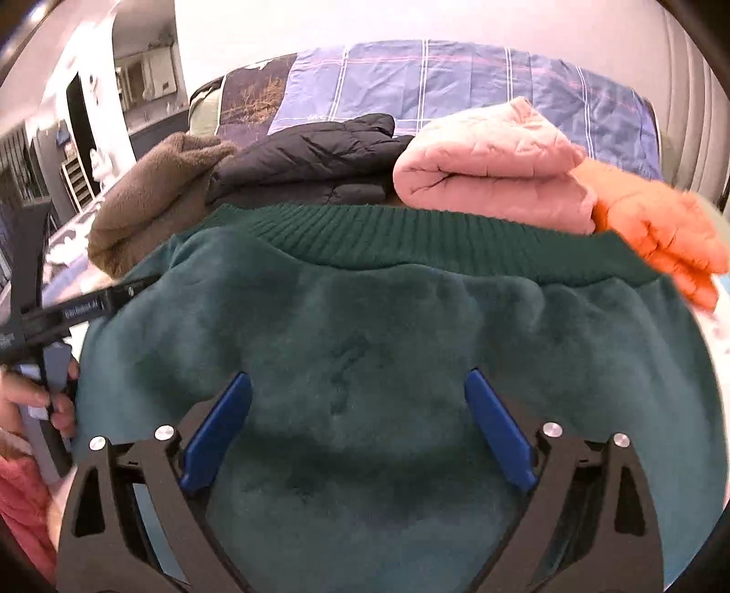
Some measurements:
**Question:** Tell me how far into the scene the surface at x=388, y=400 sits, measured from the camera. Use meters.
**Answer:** 0.102 m.

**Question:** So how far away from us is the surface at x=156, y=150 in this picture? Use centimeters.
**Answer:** 24.7 cm.

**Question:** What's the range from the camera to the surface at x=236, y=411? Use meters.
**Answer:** 0.091 m.

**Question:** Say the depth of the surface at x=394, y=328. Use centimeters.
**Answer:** 12.1 cm.

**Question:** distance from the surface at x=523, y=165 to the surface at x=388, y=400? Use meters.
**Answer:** 0.253 m.

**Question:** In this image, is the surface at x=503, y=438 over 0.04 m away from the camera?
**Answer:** Yes.

